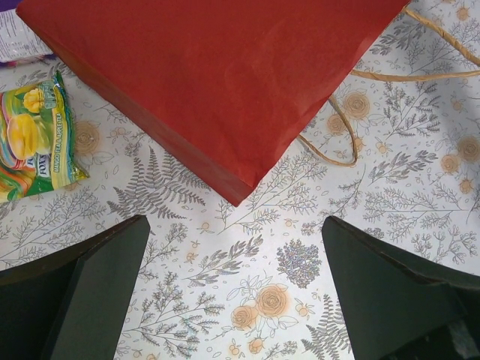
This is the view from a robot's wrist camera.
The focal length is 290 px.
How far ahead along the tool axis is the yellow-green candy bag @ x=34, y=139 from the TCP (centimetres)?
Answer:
17 cm ahead.
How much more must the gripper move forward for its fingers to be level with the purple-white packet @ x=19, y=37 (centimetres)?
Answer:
The purple-white packet @ x=19, y=37: 27 cm.
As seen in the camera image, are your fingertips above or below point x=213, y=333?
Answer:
In the camera image, the fingertips are above point x=213, y=333.
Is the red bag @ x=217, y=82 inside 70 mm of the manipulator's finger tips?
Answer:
No.
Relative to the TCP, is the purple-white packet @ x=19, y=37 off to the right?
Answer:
No.
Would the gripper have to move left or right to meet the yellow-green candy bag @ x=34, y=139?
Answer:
Confirmed: left.
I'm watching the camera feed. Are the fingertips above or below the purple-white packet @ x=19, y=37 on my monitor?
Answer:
The fingertips appear below the purple-white packet @ x=19, y=37 in the image.
